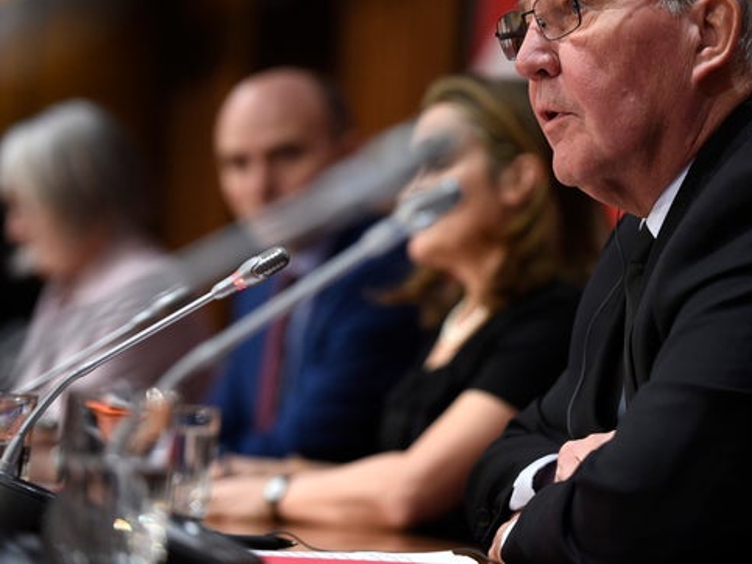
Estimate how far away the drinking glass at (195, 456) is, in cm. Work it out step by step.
Opposite edges: (197, 405), (191, 519)
True span across the line of sight ≈ 16.4 cm
Apparent span = √((197 - 191)² + (519 - 405)²) = 114 px
Focal length ≈ 1570 px
Depth = focal length · true span / apparent span = 1570 · 16.4 / 114 = 225.9 cm
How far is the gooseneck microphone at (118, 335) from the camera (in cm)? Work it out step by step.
Opposite edges: (19, 393), (190, 287)
True span across the line of sight ≈ 27.4 cm
Apparent span = √((190 - 19)² + (393 - 287)²) = 201 px
Depth = focal length · true span / apparent span = 1570 · 27.4 / 201 = 214.0 cm
